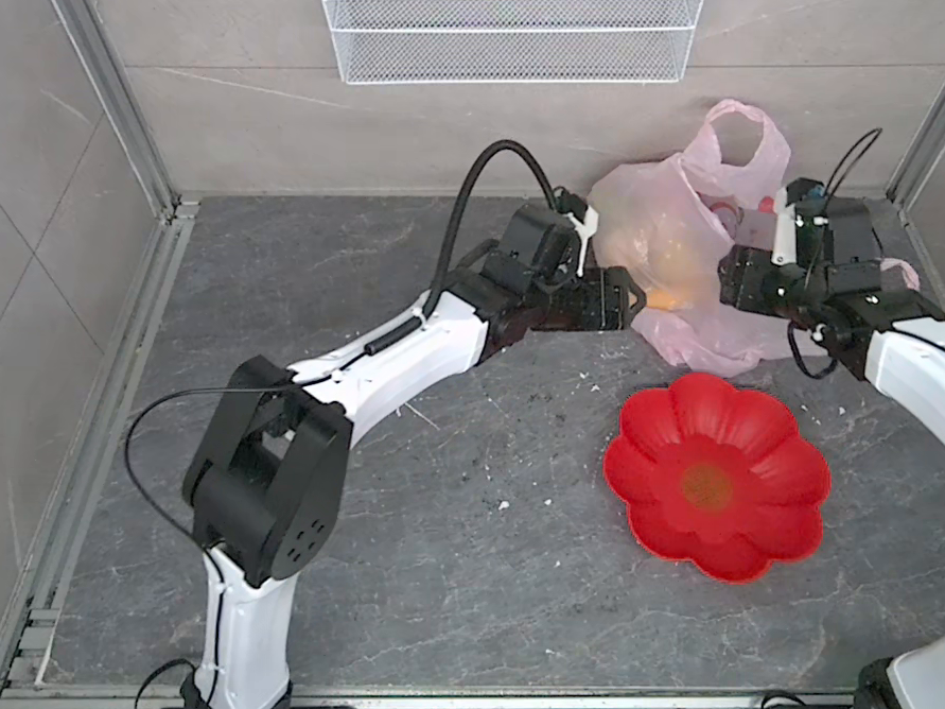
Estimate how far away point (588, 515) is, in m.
0.905
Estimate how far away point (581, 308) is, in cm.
80.4
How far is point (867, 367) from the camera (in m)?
0.630
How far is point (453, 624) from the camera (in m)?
0.826
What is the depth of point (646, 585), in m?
0.854
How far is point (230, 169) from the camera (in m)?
1.221
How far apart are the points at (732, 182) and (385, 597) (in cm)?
69.2
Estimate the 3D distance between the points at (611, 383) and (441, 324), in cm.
44.7
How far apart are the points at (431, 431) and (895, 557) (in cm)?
55.7
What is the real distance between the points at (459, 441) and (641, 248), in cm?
35.6
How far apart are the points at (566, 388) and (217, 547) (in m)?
0.552
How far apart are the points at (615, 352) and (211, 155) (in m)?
0.696
